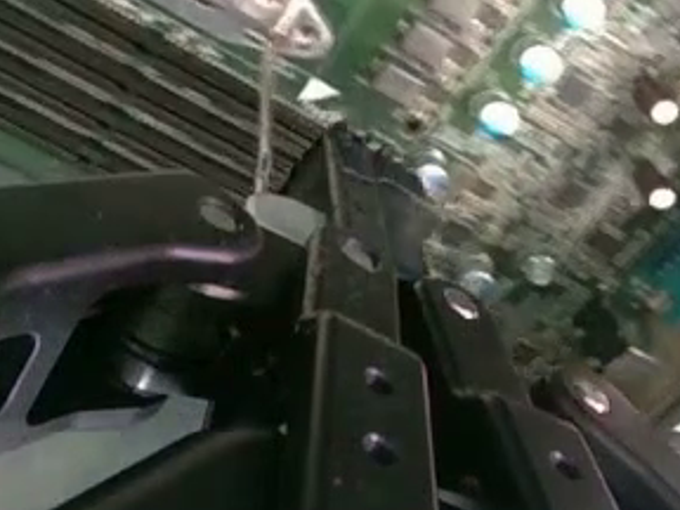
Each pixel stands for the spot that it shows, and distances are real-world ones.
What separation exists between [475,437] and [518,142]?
0.426 feet

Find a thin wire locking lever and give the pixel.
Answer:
(267, 114)

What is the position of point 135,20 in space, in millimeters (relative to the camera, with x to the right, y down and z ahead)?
(-44, -50, 198)

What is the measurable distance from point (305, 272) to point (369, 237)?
17 millimetres

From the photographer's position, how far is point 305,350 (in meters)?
0.10

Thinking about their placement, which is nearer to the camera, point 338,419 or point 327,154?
point 338,419

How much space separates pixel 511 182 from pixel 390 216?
90 millimetres

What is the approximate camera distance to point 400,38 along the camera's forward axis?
0.20 m

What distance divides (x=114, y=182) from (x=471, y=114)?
12.4cm

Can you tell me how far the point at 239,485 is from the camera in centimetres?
8.1

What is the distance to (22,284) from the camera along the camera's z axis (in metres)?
0.08

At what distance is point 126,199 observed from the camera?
0.10 m

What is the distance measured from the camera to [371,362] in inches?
3.75

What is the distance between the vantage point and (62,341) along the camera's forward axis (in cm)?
9.5

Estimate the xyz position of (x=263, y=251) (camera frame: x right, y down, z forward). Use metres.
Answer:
(-0.010, 0.000, 0.115)

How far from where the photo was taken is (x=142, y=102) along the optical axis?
0.21 metres

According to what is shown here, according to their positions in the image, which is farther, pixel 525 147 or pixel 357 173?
pixel 525 147

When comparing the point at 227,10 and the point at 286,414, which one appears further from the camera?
the point at 227,10
